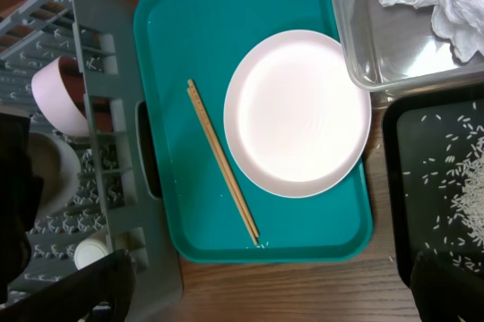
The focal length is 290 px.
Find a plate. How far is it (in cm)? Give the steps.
Pixel: (298, 114)
Edges: (254, 46), (335, 184)
Apparent size = √((335 - 254)² + (184 - 46)²) = 160 px
Physical size ≈ 18.9 cm
Depth = focal length · physical size / apparent size = 290 · 18.9 / 160 = 34.3 cm
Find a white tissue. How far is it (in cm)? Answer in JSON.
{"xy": [466, 19], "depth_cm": 22.7}
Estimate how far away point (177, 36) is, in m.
0.426
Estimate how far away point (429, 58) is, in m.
0.279
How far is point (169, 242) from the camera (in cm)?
45.4
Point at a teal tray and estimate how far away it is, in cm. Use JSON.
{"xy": [197, 35], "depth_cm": 41.0}
